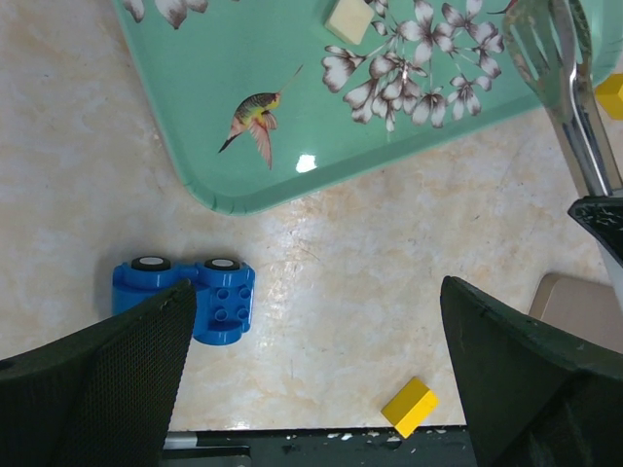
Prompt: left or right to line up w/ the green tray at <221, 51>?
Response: Left

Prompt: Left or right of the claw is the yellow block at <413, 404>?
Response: Right

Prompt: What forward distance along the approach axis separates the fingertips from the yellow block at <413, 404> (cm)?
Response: About 5.5 cm

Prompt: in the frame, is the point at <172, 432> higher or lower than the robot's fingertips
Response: Lower

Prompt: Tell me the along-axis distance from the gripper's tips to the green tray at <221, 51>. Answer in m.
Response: About 0.187 m

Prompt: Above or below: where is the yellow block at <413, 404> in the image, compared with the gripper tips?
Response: Below

